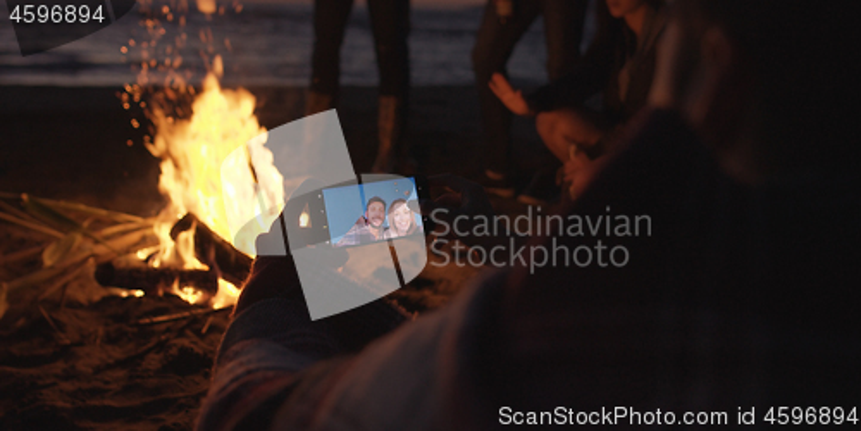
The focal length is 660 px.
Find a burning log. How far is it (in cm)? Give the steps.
Location: (155, 278)
Edges: (97, 274), (217, 280)
Size in the image = √((217 - 97)² + (280 - 274)²) = 120 px
True size ≈ 48.0 cm
Distance = focal length · true size / size in the image = 660 · 48.0 / 120 = 264.0 cm
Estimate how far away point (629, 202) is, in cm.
92.4
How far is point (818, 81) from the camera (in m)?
0.908
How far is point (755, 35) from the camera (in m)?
0.921
